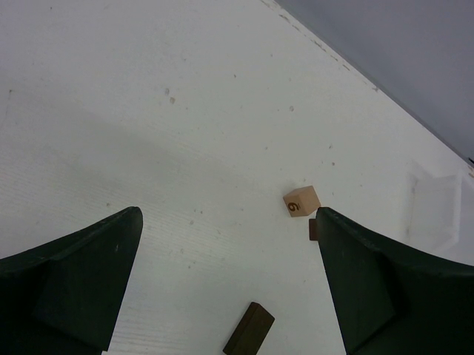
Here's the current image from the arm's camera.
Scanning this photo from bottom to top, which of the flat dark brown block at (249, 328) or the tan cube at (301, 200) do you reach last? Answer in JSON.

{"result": "the tan cube"}

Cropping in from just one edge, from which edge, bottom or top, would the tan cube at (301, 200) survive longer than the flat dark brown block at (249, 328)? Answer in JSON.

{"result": "bottom"}

